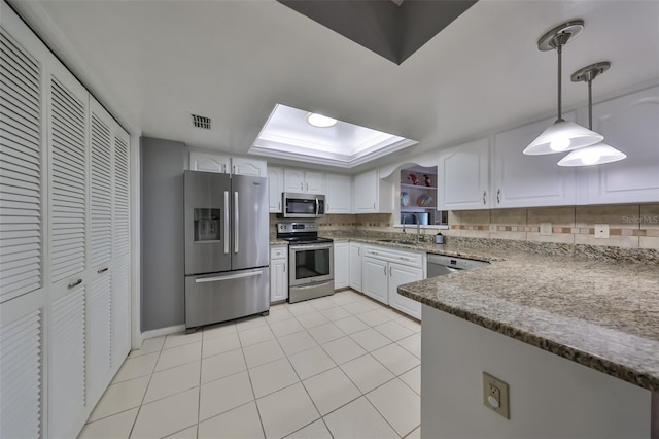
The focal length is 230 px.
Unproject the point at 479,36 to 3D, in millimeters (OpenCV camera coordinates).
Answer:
(685, -836, 1035)

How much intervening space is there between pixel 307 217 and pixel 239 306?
5.65 feet

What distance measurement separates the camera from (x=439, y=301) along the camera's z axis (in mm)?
806

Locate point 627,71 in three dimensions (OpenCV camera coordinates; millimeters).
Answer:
(1701, -843, 1291)

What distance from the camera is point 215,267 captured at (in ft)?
8.15

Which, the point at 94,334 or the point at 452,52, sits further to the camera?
the point at 94,334

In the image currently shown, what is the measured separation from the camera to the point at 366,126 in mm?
2088

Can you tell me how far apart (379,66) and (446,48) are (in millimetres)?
329

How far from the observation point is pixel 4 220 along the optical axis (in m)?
0.82

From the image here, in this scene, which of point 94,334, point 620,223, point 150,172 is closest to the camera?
point 94,334

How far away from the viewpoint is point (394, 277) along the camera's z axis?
2.86 meters

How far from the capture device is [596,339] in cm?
55

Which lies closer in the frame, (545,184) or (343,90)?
(343,90)

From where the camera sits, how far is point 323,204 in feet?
12.2

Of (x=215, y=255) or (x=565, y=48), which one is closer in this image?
(x=565, y=48)

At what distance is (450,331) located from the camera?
0.89 metres

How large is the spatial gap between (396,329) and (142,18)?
115 inches

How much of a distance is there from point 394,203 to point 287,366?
270 centimetres

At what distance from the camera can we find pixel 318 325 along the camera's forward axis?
8.29ft

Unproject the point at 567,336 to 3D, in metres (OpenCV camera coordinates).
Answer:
(0.60, 0.29, 0.57)

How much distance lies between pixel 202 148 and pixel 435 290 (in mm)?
2840

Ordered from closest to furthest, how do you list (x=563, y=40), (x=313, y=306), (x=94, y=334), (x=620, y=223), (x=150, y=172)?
(x=563, y=40)
(x=94, y=334)
(x=620, y=223)
(x=150, y=172)
(x=313, y=306)

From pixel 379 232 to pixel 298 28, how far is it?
3236 millimetres
